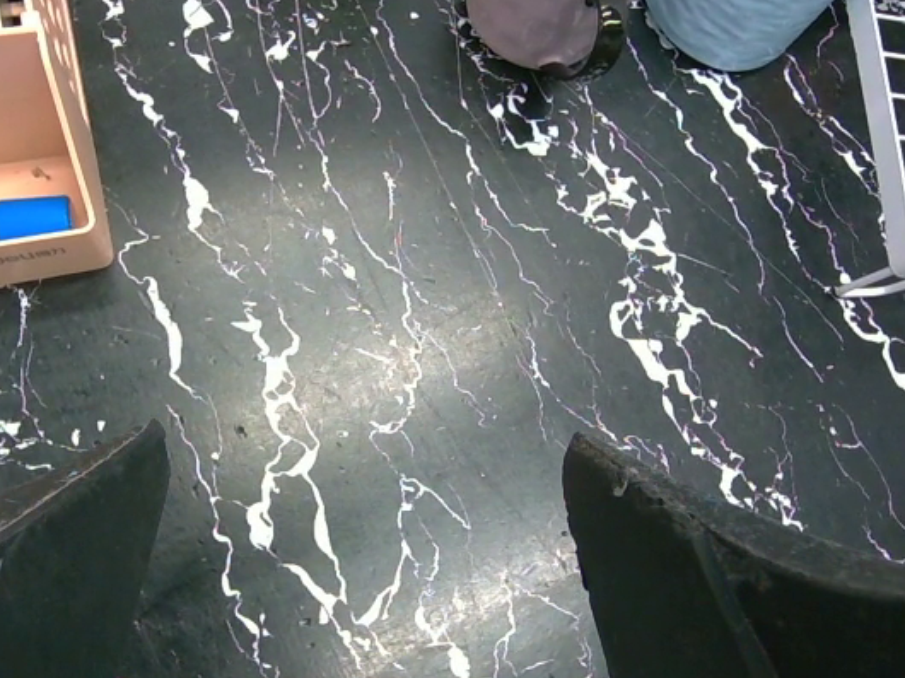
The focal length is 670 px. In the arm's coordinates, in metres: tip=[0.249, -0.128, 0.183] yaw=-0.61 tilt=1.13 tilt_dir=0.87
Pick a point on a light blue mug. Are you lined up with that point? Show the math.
Light blue mug: pixel (733, 5)
Spot straight below the gripper: (298, 490)
Offset right in the image ≈ 0.227 m
Offset up in the image ≈ 0.264 m
Image right, in the arm's axes = (cos(yaw), sin(yaw)) = (cos(-0.61), sin(-0.61)) = (0.820, -0.573)
Image up, in the arm's axes = (-sin(yaw), cos(yaw)) = (0.573, 0.820)
Move = offset right * image right + offset up * image up = 0.227 * (0.820, -0.573) + 0.264 * (0.573, 0.820) = (0.337, 0.086) m
Goal = tip + move = (0.249, -0.128) + (0.337, 0.086) = (0.586, -0.042) m
Length of the move = sqrt(0.337^2 + 0.086^2) = 0.348 m
Lined up (within 0.02 m)? 0.348 >= 0.02, so no
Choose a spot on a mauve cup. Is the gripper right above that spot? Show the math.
Mauve cup: pixel (547, 5)
Spot straight below the gripper: (298, 490)
Offset right in the image ≈ 0.111 m
Offset up in the image ≈ 0.235 m
Image right, in the arm's axes = (cos(yaw), sin(yaw)) = (cos(-0.61), sin(-0.61)) = (0.820, -0.573)
Image up, in the arm's axes = (-sin(yaw), cos(yaw)) = (0.573, 0.820)
Move = offset right * image right + offset up * image up = 0.111 * (0.820, -0.573) + 0.235 * (0.573, 0.820) = (0.226, 0.129) m
Goal = tip + move = (0.249, -0.128) + (0.226, 0.129) = (0.475, 0.001) m
Length of the move = sqrt(0.226^2 + 0.129^2) = 0.260 m
Lined up (within 0.02 m)? 0.260 >= 0.02, so no
